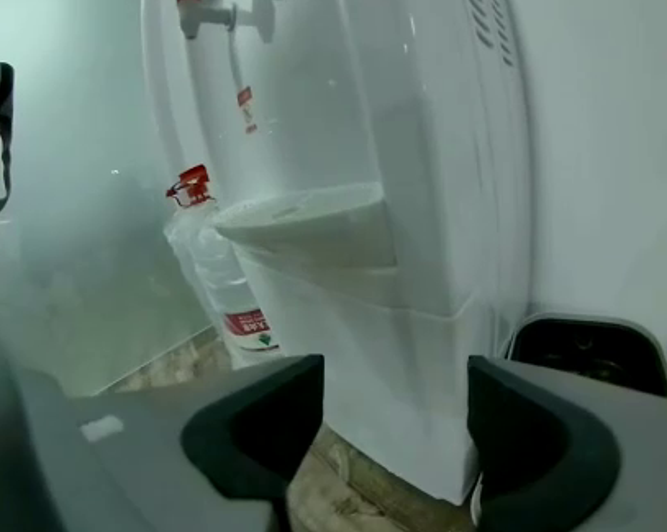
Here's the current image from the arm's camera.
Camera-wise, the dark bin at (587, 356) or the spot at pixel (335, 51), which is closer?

the spot at pixel (335, 51)

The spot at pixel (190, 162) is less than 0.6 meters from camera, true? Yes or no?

no

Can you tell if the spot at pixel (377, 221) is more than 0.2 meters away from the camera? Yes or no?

no

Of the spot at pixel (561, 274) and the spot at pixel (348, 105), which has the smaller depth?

the spot at pixel (348, 105)

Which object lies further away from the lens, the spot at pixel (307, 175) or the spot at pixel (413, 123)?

the spot at pixel (307, 175)

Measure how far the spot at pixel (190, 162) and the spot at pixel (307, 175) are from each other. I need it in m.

approximately 0.827 meters

